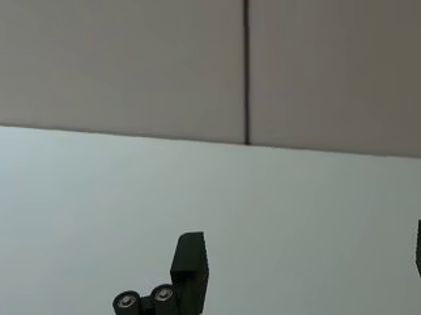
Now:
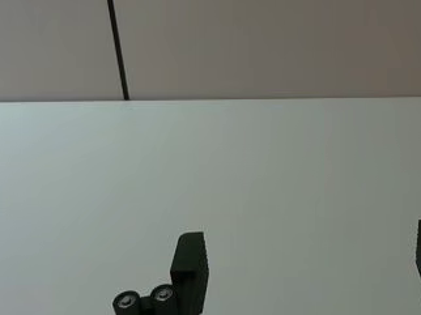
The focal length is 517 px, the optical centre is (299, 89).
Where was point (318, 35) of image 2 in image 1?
out of view
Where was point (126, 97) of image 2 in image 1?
[246, 141]
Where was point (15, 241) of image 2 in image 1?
[149, 285]
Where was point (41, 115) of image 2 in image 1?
[166, 153]
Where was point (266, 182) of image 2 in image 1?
[392, 250]
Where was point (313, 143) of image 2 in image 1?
out of view
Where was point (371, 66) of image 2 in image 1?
out of view
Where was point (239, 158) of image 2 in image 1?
[363, 220]
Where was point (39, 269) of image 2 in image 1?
out of view
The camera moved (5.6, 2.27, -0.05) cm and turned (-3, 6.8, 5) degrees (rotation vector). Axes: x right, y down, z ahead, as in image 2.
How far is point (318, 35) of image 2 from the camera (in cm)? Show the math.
Match in image 1: out of view, so can't triangulate
Depth by eye ≈ 43.4 cm
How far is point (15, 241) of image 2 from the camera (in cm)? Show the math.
Match in image 1: (149, 285)
Lens distortion: small
Without the rotation = (149, 285) rotated by (3, -6.8, -5) degrees = (101, 277)
Disparity in x = 101 - 15 = 86 px
Pixels from centre = 101 - 299 = -198 px
Depth = (focal length × move right - pixels from centre × move ahead) / disparity = (517 × 5.6 - (-198) × (-0.05)) / 86 = (2895.2 - 9.9) / 86 = 2885.3 / 86 = 33.6 cm
